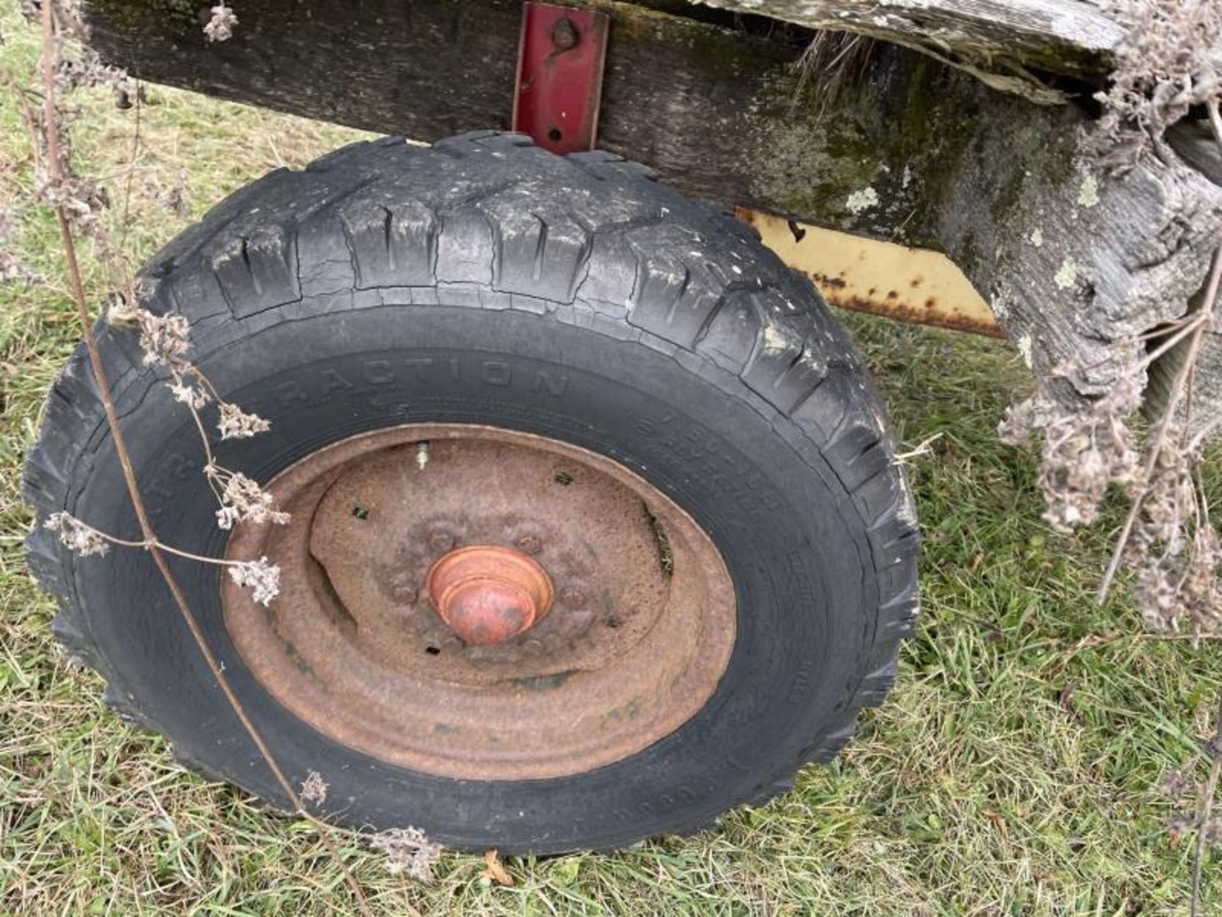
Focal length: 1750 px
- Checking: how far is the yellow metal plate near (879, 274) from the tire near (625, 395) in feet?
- Around 1.9 ft.
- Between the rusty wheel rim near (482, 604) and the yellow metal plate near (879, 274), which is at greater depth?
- I think the yellow metal plate.
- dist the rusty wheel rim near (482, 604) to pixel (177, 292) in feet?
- Approximately 1.2 ft.
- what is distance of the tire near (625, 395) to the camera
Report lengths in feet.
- Estimated at 4.3 ft.
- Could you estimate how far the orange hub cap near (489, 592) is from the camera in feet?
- It's roughly 4.8 ft from the lens.
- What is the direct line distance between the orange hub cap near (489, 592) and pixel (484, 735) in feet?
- Close to 0.5 ft.
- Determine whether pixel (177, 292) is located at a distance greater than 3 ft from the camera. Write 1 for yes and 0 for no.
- 1
